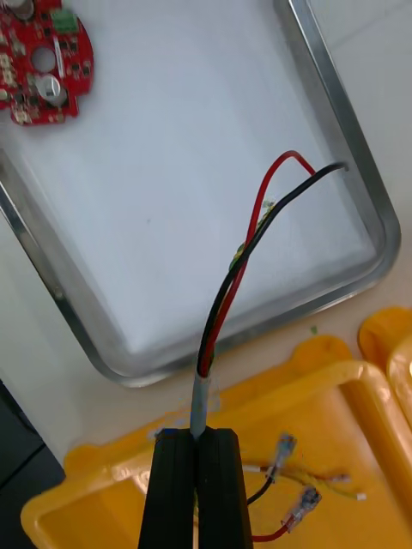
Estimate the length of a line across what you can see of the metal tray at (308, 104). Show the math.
Actual size ≈ 25.7 cm
Edge pixels: (16, 234), (344, 91)
Apparent size = sqrt((344 - 16)^2 + (234 - 91)^2) = 358 px
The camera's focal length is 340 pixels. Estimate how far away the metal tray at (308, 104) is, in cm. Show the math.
Depth = focal length * actual size / apparent size = 340 * 25.7 / 358 = 24.4 cm
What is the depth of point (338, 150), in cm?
24.8
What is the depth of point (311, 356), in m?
0.277
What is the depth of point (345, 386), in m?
0.297
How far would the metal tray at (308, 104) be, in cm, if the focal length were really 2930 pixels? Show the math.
Depth = focal length * actual size / apparent size = 2930 * 25.7 / 358 = 210.3 cm
